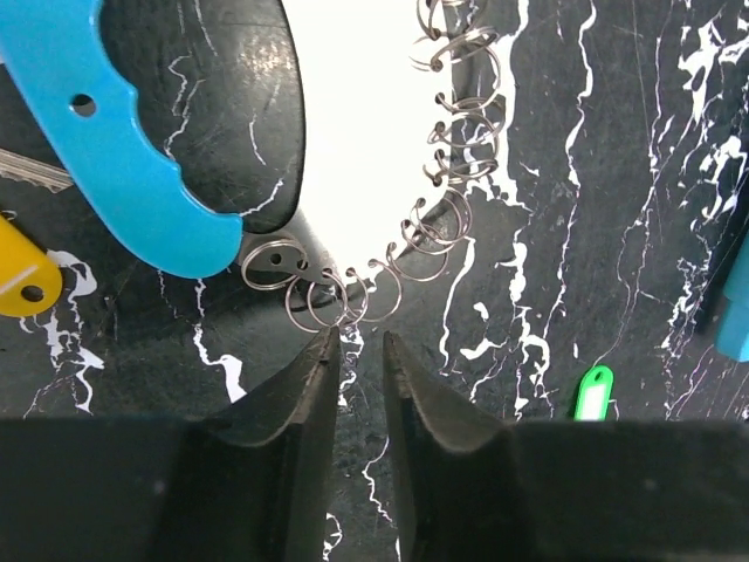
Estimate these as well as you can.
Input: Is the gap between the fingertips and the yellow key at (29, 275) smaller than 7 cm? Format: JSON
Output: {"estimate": false}
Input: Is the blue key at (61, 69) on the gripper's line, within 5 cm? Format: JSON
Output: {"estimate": false}
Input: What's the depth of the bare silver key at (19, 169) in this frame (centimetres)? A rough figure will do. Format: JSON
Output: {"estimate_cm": 13}
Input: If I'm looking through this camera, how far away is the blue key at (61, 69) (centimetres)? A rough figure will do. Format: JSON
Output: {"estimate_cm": 12}
